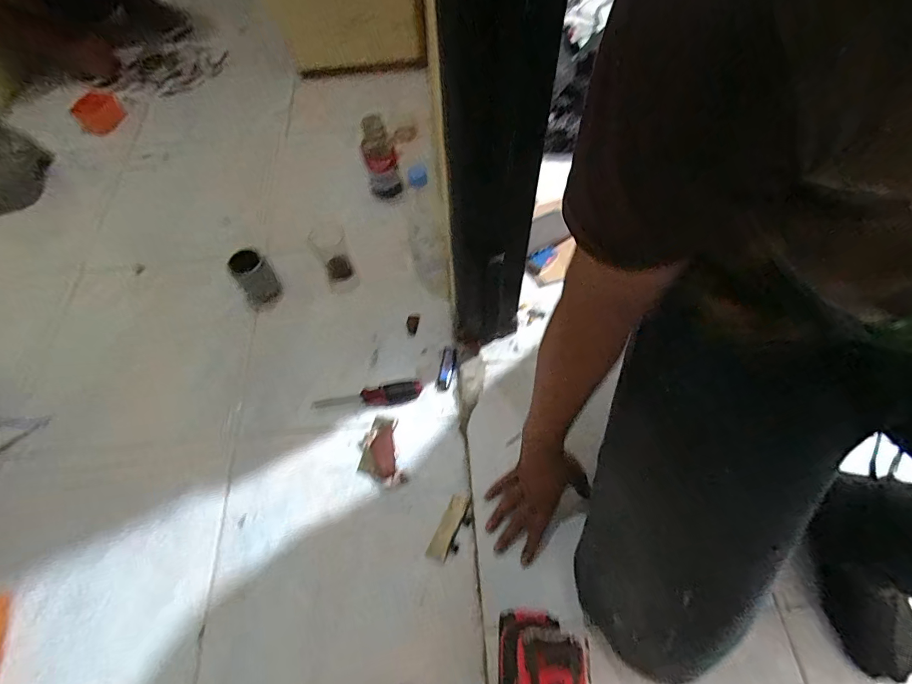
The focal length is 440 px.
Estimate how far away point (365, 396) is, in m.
0.749
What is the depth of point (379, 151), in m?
0.912
